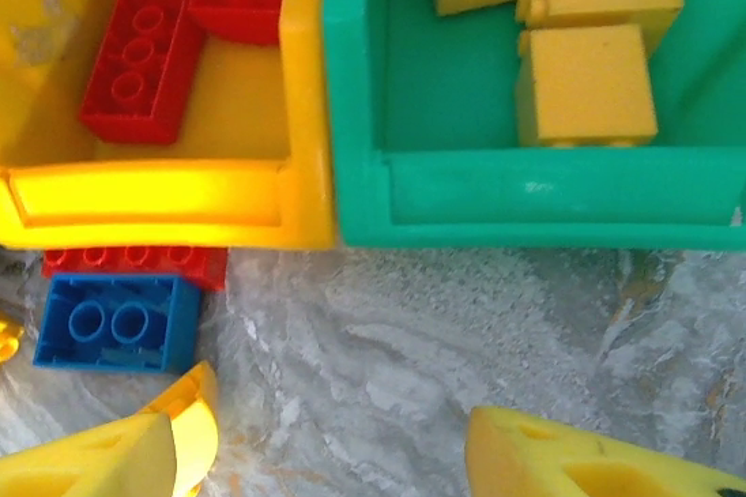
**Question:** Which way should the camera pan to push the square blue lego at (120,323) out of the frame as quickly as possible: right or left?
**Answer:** Right

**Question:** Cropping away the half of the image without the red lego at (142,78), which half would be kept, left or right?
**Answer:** Left

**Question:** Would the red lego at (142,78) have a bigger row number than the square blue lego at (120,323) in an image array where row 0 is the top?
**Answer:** No

